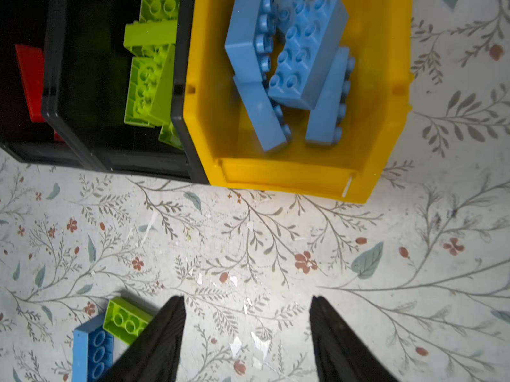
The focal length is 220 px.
- If the blue brick at pixel (x=313, y=36) were knocked directly away from the lime green lego at pixel (x=125, y=322), would it slide toward the left or right edge of the picture?
- Right.
- Where, left or right, would the lime green lego at pixel (x=125, y=322) be in a top-bottom flipped copy of the picture?
- Left.
